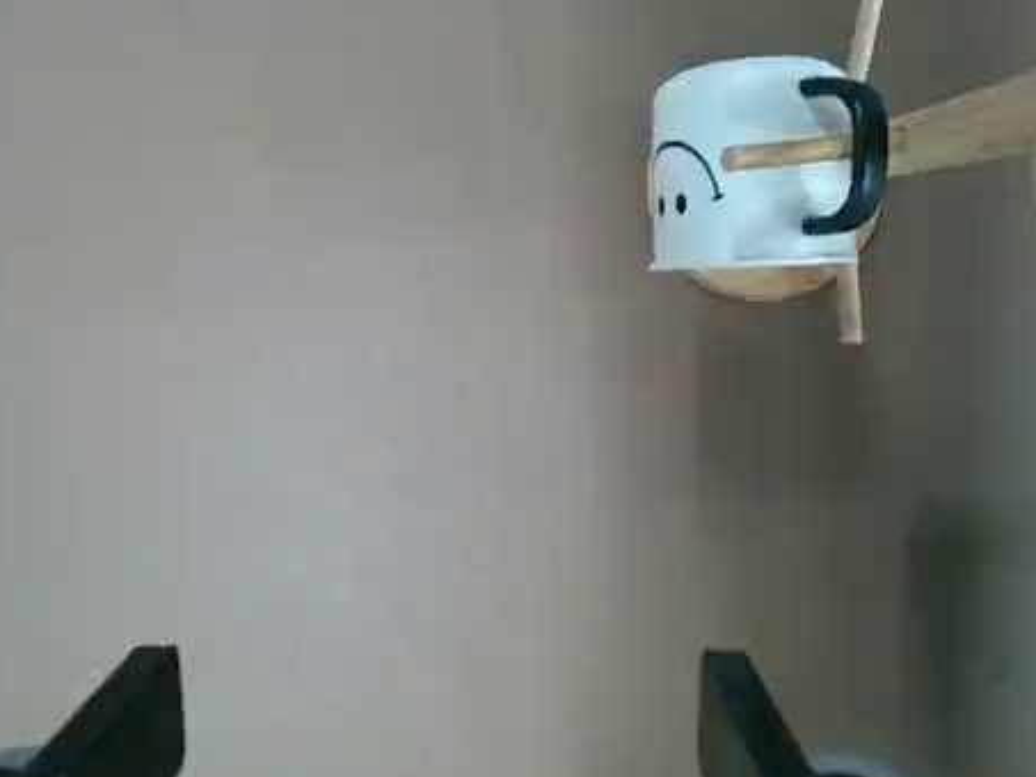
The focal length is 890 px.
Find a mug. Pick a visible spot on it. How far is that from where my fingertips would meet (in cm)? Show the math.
Where the fingertips would meet: at (446, 663), depth ≈ 15.6 cm
Mug: at (787, 215), depth ≈ 33.7 cm
Ahead = object depth − fingertip depth = 33.7 − 15.6 = 18.1 cm
Right of the fingertips ≈ 12.0 cm
Down from the fingertips ≈ -11.2 cm
Total distance = √(ahead² + right² + down²) = √(18.1² + 12.0² + (-11.2)²) = 24.4 cm
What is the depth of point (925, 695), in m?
0.624
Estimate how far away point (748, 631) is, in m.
0.616
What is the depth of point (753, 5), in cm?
55.5
